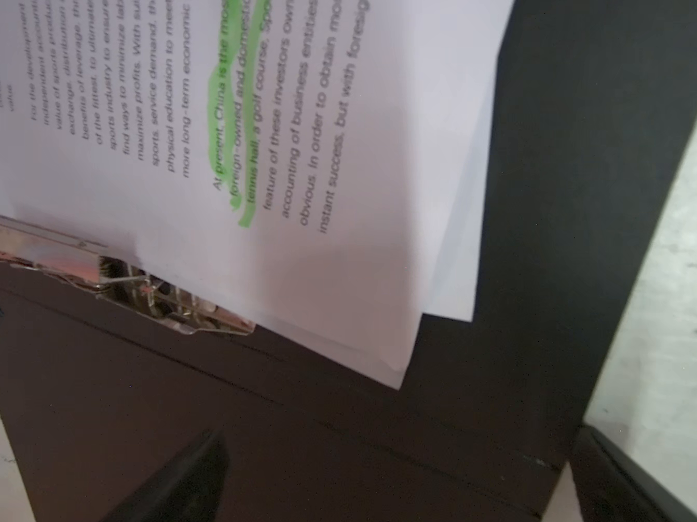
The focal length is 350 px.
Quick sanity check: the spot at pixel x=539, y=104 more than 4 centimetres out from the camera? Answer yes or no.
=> Yes.
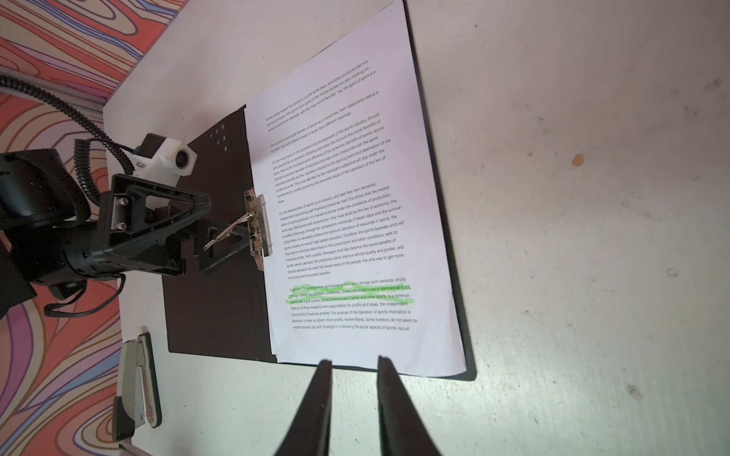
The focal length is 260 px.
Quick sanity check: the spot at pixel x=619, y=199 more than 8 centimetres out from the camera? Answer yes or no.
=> Yes.
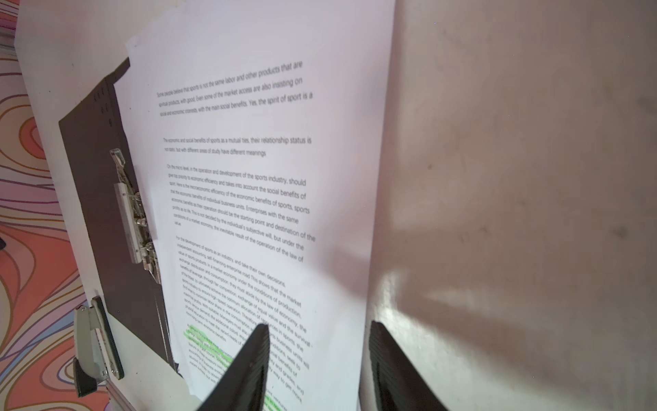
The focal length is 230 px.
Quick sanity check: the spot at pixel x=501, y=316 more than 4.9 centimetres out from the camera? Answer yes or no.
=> Yes.
